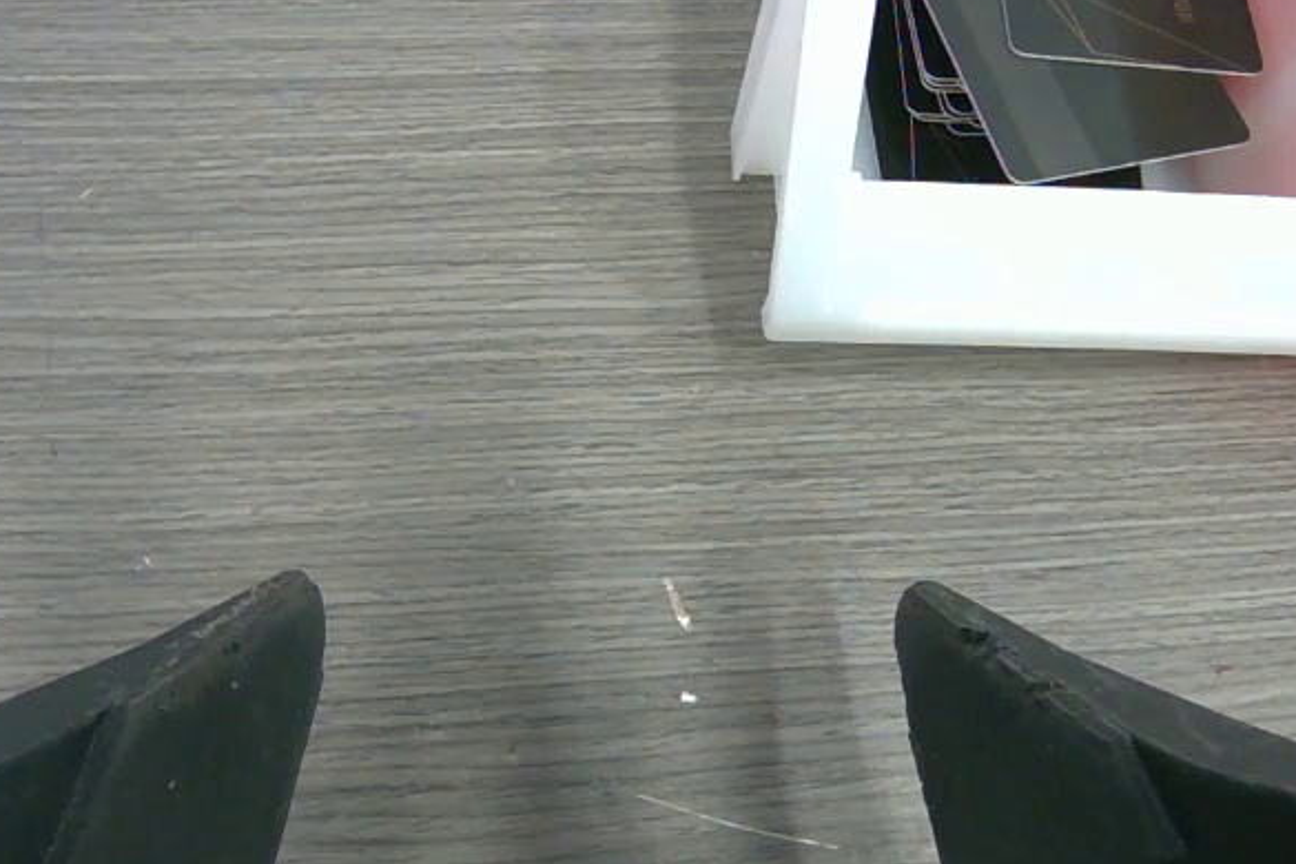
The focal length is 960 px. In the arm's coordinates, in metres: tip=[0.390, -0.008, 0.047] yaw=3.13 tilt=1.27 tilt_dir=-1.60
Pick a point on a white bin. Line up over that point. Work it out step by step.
White bin: pixel (1272, 247)
Where the gripper would land: (602, 646)
Offset right in the picture ≈ 0.118 m
Offset up in the picture ≈ 0.063 m
Picture right, in the arm's axes = (cos(yaw), sin(yaw)) = (cos(3.13), sin(3.13)) = (-1.000, 0.012)
Picture up, in the arm's axes = (-sin(yaw), cos(yaw)) = (-0.012, -1.000)
Move = offset right · picture right + offset up · picture up = 0.118 · (-1.000, 0.012) + 0.063 · (-0.012, -1.000) = (-0.119, -0.062) m
New position = tip + move = (0.390, -0.008) + (-0.119, -0.062) = (0.271, -0.070) m
Distance to move = √((-0.119)² + (-0.062)²) = 0.134 m
Lined up to begin with (within 0.02 m)? 0.134 ≥ 0.02, so no
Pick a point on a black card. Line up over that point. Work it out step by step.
Black card: pixel (1104, 3)
Where the gripper would land: (602, 646)
Offset right in the picture ≈ 0.103 m
Offset up in the picture ≈ 0.127 m
Picture right, in the arm's axes = (cos(yaw), sin(yaw)) = (cos(3.13), sin(3.13)) = (-1.000, 0.012)
Picture up, in the arm's axes = (-sin(yaw), cos(yaw)) = (-0.012, -1.000)
Move = offset right · picture right + offset up · picture up = 0.103 · (-1.000, 0.012) + 0.127 · (-0.012, -1.000) = (-0.105, -0.126) m
New position = tip + move = (0.390, -0.008) + (-0.105, -0.126) = (0.285, -0.134) m
Distance to move = √((-0.105)² + (-0.126)²) = 0.164 m
Lined up to begin with (within 0.02 m)? 0.164 ≥ 0.02, so no
